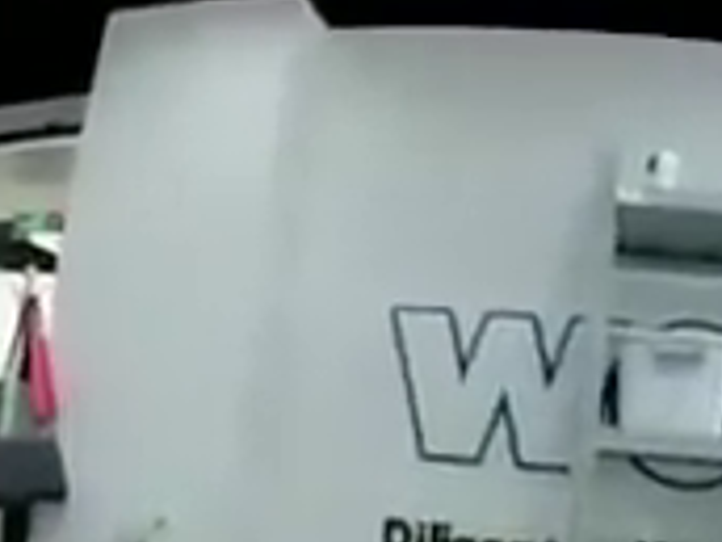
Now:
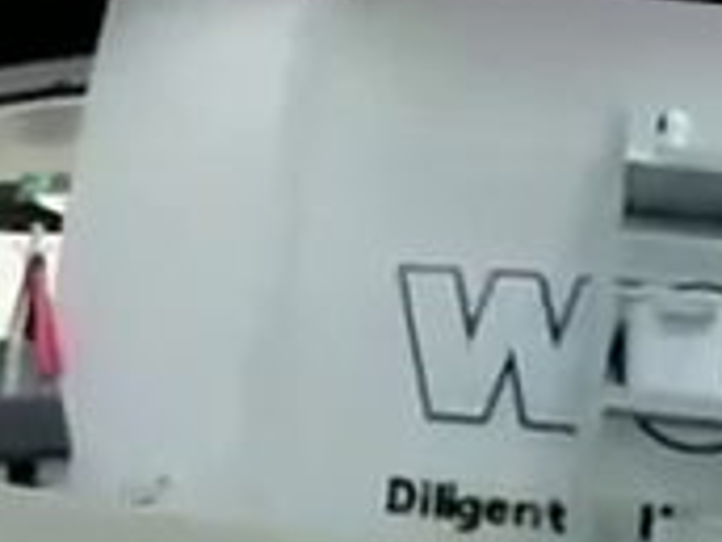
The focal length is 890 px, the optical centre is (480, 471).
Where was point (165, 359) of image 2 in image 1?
[160, 401]
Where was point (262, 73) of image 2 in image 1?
[254, 114]
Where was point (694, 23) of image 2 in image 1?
[683, 60]
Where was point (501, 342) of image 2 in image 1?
[494, 383]
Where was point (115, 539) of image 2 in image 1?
out of view
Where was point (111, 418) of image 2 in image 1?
[107, 459]
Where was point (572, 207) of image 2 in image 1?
[564, 248]
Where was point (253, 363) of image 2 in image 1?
[248, 405]
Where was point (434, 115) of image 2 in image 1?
[425, 156]
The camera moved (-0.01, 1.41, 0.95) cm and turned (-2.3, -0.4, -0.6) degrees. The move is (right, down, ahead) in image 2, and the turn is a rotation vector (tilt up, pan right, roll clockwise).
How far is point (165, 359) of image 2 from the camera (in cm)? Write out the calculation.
In image 1: (160, 401)
Lens distortion: too large to triangulate
Estimated depth ~ 247.5 cm
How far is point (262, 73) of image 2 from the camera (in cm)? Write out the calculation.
In image 1: (254, 114)
Lens distortion: too large to triangulate
Estimated depth ~ 241.7 cm
